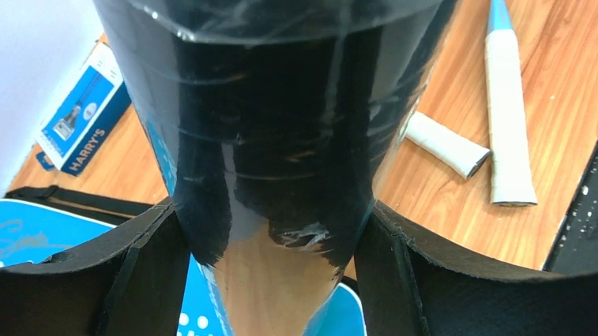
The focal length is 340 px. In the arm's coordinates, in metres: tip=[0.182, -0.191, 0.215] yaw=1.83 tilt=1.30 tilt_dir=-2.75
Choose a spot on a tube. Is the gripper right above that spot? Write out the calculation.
Tube: pixel (275, 79)
Where the gripper would land: (366, 245)
Error right in the picture: about 0.042 m, ignoring height (the point only appears left of the landing spot because of the viewpoint)
Error up in the picture: about -0.008 m, ignoring height (the point only appears above the landing spot because of the viewpoint)
Picture right, in the arm's axes = (cos(yaw), sin(yaw)) = (cos(1.83), sin(1.83)) = (-0.256, 0.967)
Picture up, in the arm's axes = (-sin(yaw), cos(yaw)) = (-0.967, -0.256)
Move = error right * picture right + error up * picture up = 0.042 * (-0.256, 0.967) + (-0.008) * (-0.967, -0.256) = (-0.003, 0.043) m
New position = tip + move = (0.182, -0.191) + (-0.003, 0.043) = (0.179, -0.148) m
Distance to move = sqrt((-0.003)^2 + 0.043^2) = 0.043 m
Lined up (within 0.02 m)? 0.043 >= 0.02, so no
